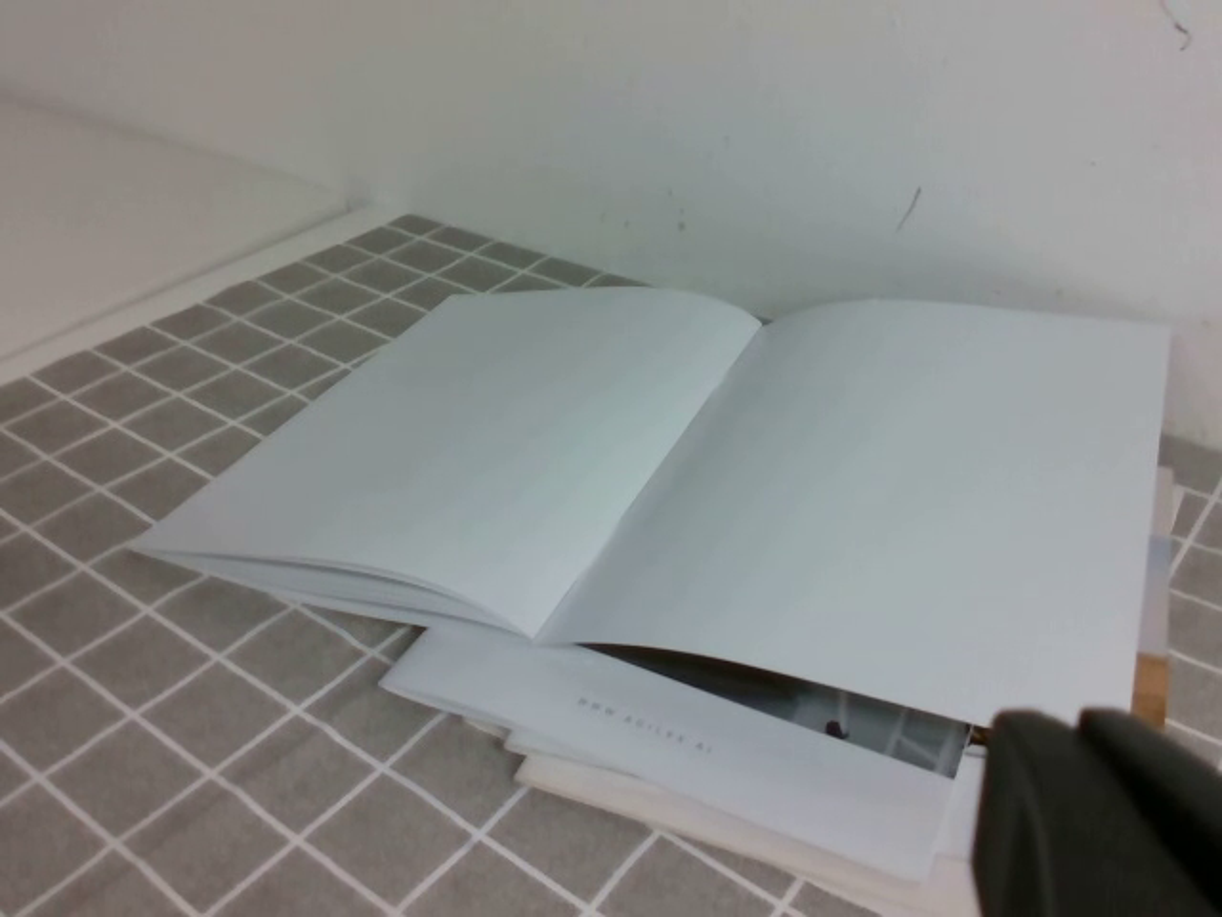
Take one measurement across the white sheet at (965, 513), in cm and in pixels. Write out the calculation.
Actual size ≈ 20.5 cm
Endpoints: (653, 478), (1148, 534)
Apparent size = √((1148 - 653)² + (534 - 478)²) = 498 px
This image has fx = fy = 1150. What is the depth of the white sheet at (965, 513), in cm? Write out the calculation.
Depth = focal length · actual size / apparent size = 1150 · 20.5 / 498 = 47.3 cm
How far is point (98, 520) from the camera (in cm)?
55.4
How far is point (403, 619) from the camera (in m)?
0.471
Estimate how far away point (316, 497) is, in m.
0.528
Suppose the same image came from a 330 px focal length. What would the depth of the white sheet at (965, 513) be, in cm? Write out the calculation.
Depth = focal length · actual size / apparent size = 330 · 20.5 / 498 = 13.6 cm
